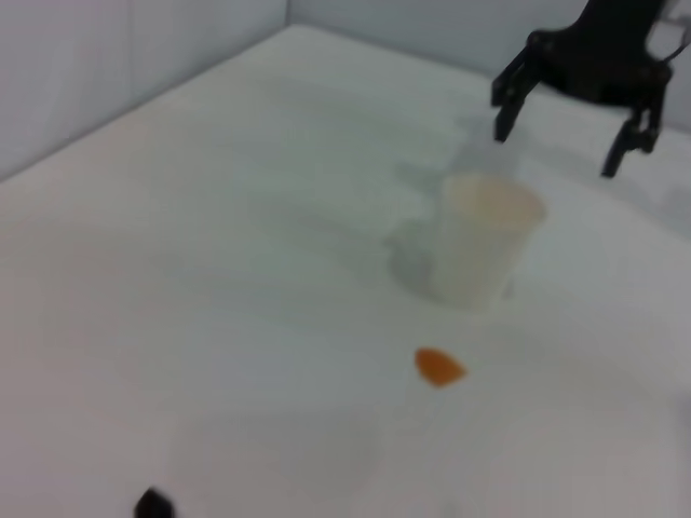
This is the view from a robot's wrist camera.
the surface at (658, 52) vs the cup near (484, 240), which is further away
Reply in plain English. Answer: The surface at (658, 52) is farther.
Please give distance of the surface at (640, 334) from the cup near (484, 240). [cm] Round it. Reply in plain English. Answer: It comes to 16 centimetres.
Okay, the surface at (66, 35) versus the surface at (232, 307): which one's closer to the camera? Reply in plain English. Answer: That's the surface at (232, 307).
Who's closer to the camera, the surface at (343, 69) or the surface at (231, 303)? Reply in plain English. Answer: The surface at (231, 303) is closer.
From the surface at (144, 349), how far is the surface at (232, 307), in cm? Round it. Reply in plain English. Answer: That's roughly 6 centimetres.
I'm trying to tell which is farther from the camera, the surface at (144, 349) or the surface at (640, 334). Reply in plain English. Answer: The surface at (640, 334) sits farther back.
